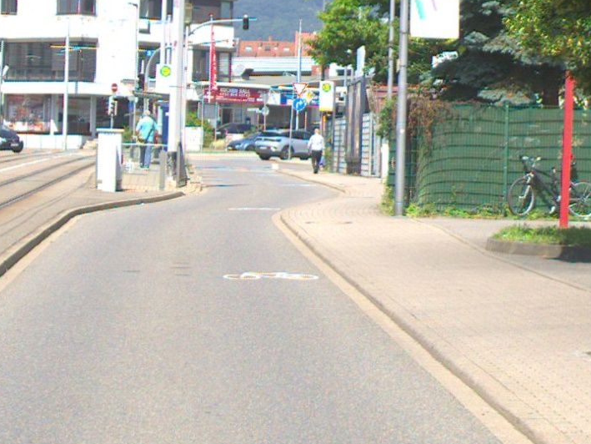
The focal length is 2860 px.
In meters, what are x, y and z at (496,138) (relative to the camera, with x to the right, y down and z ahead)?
(3.32, -1.37, 47.26)

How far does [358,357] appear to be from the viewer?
1910cm

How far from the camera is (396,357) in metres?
19.1

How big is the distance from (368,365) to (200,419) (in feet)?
12.2

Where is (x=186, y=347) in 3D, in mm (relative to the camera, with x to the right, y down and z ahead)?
(-754, 860, 19758)

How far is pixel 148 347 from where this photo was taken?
19.7 meters

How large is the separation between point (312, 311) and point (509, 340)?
3900 millimetres

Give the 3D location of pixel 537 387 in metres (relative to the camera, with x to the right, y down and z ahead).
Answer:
(1.40, 0.95, 16.60)

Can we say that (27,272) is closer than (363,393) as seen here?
No

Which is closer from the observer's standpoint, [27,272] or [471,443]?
[471,443]

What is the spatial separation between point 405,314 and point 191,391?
705cm

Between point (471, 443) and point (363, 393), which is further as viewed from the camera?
point (363, 393)

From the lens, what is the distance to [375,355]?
761 inches

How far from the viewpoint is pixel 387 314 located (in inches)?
927

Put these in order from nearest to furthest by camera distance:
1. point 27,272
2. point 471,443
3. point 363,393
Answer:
1. point 471,443
2. point 363,393
3. point 27,272

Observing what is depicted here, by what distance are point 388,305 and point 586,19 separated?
6296 millimetres

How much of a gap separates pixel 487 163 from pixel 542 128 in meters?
1.09

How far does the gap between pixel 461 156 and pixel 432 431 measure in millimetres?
32727

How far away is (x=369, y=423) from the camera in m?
15.0

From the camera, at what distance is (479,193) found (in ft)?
155

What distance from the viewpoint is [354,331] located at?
21545mm

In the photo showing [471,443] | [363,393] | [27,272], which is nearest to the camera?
[471,443]

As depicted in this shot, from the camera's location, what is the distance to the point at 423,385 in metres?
17.2
